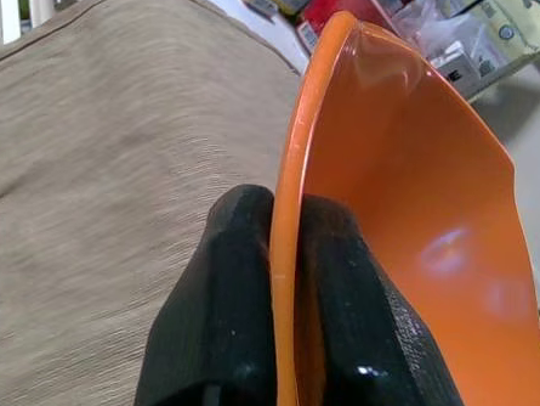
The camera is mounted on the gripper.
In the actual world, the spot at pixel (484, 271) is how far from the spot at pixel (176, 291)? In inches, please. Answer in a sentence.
distance from the spot at pixel (484, 271) to the spot at pixel (176, 291) is roughly 7.6 inches
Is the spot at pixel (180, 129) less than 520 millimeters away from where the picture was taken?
yep
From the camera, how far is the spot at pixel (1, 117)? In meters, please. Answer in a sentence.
From the viewpoint of this photo, the spot at pixel (1, 117) is 0.300 meters away.
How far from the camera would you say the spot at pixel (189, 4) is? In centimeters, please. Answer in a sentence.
From the lens, the spot at pixel (189, 4) is about 33.2 centimeters away.
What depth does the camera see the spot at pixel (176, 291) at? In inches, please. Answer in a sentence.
In camera coordinates, the spot at pixel (176, 291) has a depth of 2.8 inches.
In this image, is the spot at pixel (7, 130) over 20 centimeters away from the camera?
yep
